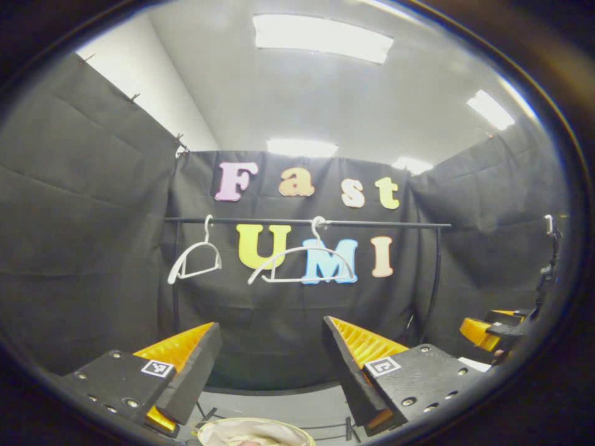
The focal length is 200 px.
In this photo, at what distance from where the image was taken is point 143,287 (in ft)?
2.718

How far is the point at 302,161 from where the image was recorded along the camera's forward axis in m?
1.384

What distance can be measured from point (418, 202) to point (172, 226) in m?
1.650

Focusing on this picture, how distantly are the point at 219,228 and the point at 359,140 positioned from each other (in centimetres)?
280.1

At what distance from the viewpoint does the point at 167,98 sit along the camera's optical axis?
1366mm

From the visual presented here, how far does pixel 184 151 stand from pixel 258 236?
3.292ft

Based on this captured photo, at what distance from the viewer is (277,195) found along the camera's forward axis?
1.270 metres

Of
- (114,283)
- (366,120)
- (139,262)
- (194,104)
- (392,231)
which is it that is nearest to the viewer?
(114,283)

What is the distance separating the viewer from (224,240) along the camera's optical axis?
1.089 metres

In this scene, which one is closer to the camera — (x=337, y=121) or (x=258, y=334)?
(x=258, y=334)

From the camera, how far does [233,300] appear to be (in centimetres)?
100.9

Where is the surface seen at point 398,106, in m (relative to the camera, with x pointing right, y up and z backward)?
(1.502, 1.825, -2.061)

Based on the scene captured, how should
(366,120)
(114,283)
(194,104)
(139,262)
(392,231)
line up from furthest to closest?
(366,120) → (194,104) → (392,231) → (139,262) → (114,283)

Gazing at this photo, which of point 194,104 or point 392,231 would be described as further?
point 194,104

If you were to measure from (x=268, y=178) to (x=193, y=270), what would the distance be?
826 millimetres

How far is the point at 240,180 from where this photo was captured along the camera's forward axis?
4.078 feet

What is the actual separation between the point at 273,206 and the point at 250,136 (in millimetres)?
2361

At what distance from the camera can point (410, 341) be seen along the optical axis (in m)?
0.882

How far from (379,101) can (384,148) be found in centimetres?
110.6

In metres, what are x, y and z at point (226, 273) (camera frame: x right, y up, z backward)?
(-0.398, -0.330, -1.043)

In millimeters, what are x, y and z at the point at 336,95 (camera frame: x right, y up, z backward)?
(575, 1842, -2022)

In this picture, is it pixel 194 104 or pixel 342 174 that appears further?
pixel 194 104

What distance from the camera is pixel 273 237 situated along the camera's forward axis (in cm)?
116.3
